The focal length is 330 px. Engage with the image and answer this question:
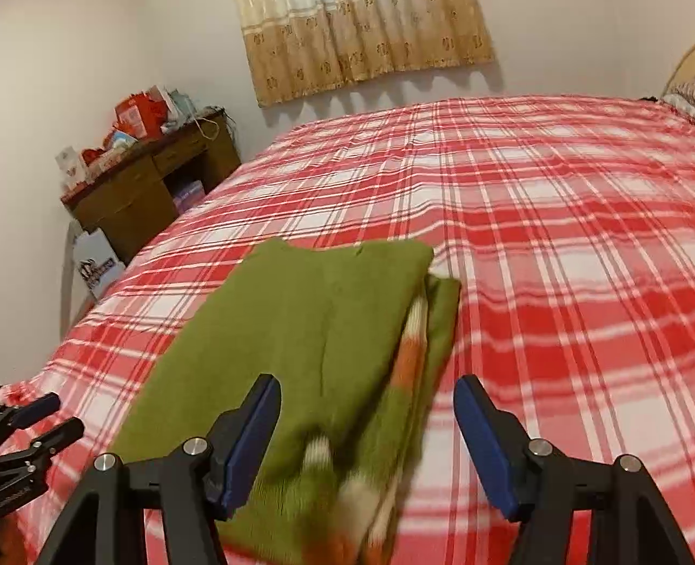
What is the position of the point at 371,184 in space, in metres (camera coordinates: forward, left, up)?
(0.526, -0.038, 0.159)

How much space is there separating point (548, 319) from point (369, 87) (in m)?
2.008

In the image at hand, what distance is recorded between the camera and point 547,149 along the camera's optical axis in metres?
0.497

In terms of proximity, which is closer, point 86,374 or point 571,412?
point 571,412

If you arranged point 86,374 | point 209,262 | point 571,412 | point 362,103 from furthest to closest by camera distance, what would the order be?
1. point 362,103
2. point 209,262
3. point 86,374
4. point 571,412

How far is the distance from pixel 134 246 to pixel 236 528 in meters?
1.752

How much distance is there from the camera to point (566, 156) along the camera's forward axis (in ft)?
1.492

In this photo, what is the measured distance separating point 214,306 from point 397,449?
0.695 ft

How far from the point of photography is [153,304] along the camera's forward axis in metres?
0.403

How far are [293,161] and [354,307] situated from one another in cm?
66.1

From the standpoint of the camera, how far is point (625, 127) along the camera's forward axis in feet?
1.765

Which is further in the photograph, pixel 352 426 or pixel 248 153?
pixel 248 153

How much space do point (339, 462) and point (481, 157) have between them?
0.542 meters

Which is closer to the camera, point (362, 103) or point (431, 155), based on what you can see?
point (431, 155)

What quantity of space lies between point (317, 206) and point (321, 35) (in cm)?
173.7

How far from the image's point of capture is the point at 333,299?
0.857ft

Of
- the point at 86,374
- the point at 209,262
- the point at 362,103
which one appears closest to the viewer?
the point at 86,374

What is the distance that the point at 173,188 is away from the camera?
1.798m

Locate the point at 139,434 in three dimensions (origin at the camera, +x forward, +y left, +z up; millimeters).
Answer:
(189, 153, -108)

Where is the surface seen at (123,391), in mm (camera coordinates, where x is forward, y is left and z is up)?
(282, 242, -113)

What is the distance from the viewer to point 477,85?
1.631 meters

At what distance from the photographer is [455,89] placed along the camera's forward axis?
5.539 ft

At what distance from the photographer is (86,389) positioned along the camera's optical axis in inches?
11.56
